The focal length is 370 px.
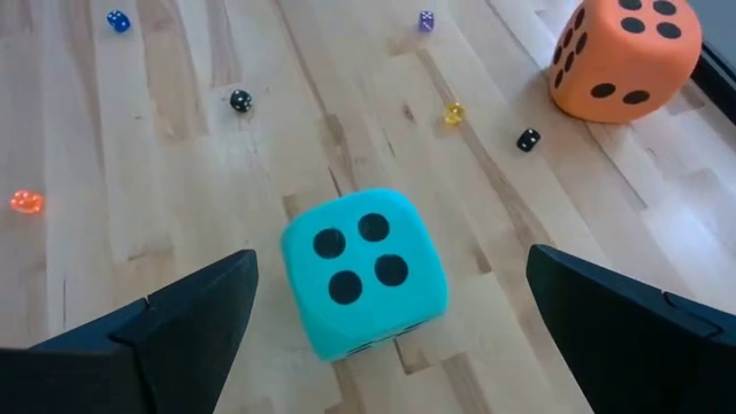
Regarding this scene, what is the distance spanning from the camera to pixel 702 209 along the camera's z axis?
0.989 ft

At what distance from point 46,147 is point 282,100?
203 millimetres

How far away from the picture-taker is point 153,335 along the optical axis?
6.2 centimetres

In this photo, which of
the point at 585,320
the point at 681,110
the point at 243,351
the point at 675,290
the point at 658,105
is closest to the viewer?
the point at 585,320

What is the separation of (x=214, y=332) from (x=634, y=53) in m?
0.323

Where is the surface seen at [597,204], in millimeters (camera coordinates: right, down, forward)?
(188, -1, 302)

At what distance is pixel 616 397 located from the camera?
0.249 ft

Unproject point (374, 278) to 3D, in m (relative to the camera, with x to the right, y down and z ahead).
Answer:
(0.004, 0.038, 0.194)

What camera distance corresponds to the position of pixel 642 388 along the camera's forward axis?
0.229 ft

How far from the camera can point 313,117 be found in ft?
1.095

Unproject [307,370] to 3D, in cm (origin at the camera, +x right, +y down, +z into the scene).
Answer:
(-3.9, 11.0, 24.8)

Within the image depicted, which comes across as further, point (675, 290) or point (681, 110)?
point (681, 110)

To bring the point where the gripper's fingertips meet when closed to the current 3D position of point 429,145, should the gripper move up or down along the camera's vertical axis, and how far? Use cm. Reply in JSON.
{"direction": "up", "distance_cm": 7.0}

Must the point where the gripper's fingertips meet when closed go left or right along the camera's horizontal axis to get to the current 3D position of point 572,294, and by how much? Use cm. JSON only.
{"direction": "right", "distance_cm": 3.8}

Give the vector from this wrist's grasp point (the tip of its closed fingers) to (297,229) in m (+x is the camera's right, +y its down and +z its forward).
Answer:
(-0.048, -0.005, 0.096)

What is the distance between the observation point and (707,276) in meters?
0.278

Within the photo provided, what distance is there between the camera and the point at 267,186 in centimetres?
30.4

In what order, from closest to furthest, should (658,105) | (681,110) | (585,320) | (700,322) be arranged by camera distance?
(700,322) → (585,320) → (658,105) → (681,110)

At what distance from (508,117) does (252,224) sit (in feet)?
0.789

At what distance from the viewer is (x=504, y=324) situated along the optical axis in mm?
262

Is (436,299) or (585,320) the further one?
(436,299)

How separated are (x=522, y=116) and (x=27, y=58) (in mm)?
472

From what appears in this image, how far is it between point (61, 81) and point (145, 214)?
0.573 ft

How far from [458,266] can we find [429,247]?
0.283 ft

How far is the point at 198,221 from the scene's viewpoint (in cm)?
29.1

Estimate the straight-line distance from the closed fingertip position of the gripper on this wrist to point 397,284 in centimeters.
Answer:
8.7

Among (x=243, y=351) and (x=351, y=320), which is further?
(x=243, y=351)
